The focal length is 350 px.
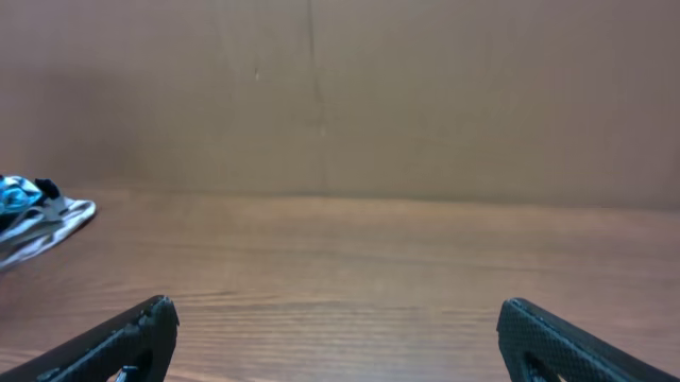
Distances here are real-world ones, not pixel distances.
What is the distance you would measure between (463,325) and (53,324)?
0.551 m

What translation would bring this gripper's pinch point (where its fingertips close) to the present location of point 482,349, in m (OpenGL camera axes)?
(0.172, -0.154, -0.309)

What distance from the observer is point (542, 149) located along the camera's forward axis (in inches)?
23.53

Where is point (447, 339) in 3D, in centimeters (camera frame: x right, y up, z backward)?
(13.5, -18.3, -41.8)

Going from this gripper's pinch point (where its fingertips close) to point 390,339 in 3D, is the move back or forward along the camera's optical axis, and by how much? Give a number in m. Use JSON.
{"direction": "forward", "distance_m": 0.329}

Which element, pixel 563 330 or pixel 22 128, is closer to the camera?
pixel 563 330

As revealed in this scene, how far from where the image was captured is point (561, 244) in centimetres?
54.4

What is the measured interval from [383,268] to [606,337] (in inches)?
11.13

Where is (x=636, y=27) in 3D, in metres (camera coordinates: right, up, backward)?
(0.425, 0.230, -0.485)

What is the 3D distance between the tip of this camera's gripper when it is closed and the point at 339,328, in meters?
0.373

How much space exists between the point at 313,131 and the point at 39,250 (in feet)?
1.714

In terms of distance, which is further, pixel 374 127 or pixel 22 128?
pixel 22 128

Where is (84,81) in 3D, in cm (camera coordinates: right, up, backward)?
(-46.6, 20.0, -63.0)

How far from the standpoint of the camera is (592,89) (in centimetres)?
53.5

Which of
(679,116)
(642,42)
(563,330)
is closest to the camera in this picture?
(563,330)

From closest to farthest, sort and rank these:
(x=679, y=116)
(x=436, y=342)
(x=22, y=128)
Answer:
(x=436, y=342) < (x=679, y=116) < (x=22, y=128)

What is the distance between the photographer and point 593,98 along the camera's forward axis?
54.2cm

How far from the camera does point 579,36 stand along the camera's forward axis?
49.8cm

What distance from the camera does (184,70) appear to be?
59.4cm

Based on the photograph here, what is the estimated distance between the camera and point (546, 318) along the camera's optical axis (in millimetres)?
76

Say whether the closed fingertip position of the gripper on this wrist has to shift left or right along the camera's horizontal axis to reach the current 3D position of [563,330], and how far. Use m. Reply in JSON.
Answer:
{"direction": "right", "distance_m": 0.047}

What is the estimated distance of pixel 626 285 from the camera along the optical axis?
468 mm

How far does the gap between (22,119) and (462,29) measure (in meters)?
0.854

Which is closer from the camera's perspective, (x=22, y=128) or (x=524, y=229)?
(x=524, y=229)

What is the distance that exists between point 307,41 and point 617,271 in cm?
57.6

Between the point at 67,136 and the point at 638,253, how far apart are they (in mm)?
1052

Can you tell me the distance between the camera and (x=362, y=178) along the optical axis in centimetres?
67.4
